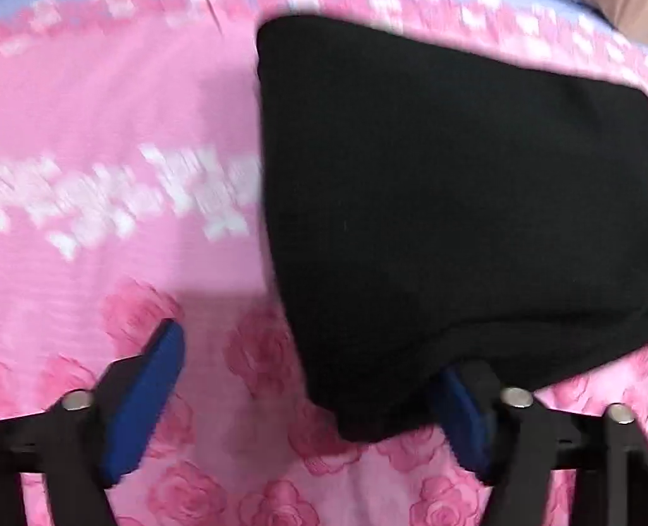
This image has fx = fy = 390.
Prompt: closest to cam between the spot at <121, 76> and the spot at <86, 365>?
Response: spot at <86, 365>

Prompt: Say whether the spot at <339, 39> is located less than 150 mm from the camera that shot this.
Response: no

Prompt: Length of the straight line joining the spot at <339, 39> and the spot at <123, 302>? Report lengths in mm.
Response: 178

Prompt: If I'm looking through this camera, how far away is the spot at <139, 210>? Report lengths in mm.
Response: 181

